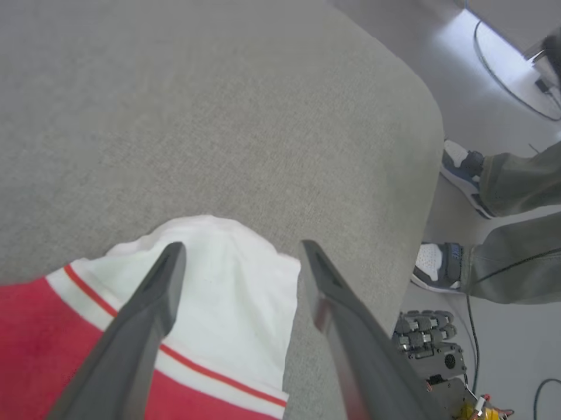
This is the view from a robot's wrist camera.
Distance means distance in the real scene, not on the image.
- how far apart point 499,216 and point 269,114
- about 94.7 centimeters
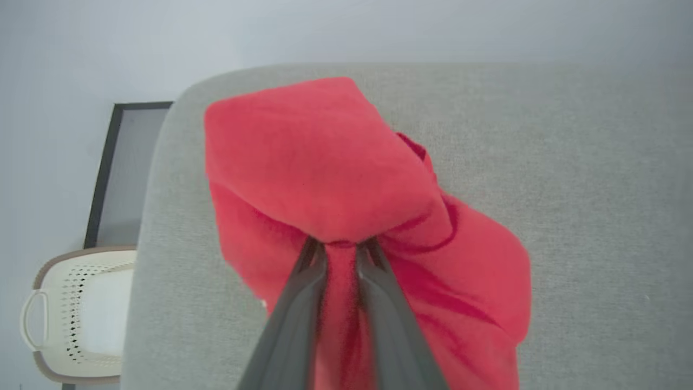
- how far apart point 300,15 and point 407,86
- about 22.7 centimeters
